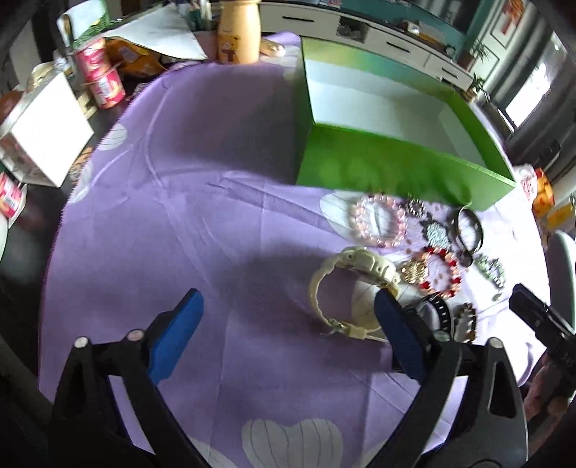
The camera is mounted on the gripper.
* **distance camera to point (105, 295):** 13.0 cm
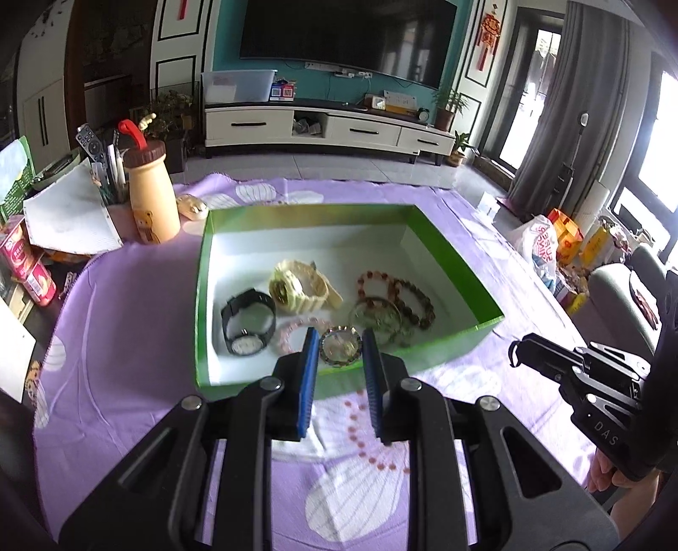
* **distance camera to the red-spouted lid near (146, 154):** 23.2 cm
